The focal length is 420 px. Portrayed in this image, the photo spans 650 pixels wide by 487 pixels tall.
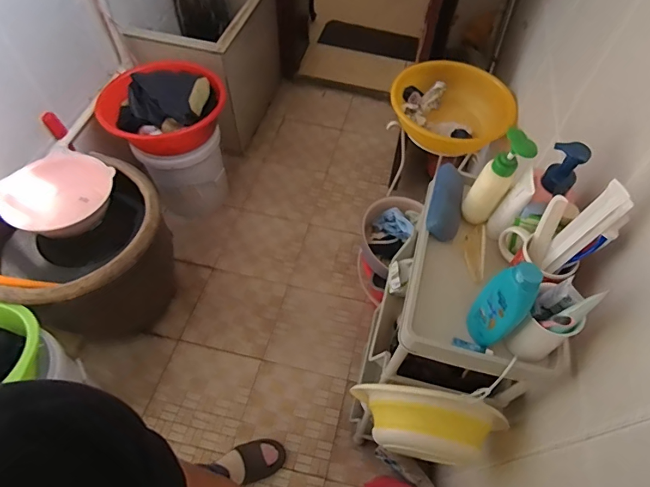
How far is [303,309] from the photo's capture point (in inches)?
63.67

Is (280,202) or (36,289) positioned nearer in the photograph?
(36,289)

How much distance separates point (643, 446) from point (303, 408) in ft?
3.607

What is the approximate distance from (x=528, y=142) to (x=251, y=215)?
1.404 m

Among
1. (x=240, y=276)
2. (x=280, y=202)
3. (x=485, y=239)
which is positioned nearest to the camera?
(x=485, y=239)

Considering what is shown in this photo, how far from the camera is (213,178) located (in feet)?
5.556

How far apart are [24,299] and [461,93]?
132.8cm

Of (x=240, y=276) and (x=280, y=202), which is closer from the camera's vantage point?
(x=240, y=276)

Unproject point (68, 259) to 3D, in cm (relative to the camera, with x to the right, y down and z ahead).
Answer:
(-80.9, 5.1, 139.9)

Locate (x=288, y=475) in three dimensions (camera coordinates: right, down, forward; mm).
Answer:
(-110, 711, 1303)

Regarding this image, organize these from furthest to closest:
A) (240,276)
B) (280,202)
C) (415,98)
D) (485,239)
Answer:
1. (280,202)
2. (240,276)
3. (415,98)
4. (485,239)

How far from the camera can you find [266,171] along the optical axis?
197.4cm

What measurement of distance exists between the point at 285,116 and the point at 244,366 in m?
1.309

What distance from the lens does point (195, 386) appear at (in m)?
1.449

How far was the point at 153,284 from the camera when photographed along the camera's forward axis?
150.6 cm

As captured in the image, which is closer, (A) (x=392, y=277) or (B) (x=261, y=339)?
(A) (x=392, y=277)

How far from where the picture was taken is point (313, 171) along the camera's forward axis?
6.560 feet

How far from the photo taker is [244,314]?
1.584 m

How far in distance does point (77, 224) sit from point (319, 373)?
86.1 cm

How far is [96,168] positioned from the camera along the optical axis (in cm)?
134.9

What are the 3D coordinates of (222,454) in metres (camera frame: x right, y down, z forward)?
(-0.316, 0.655, 1.340)

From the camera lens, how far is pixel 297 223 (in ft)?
5.966

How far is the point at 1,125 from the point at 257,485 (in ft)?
4.675
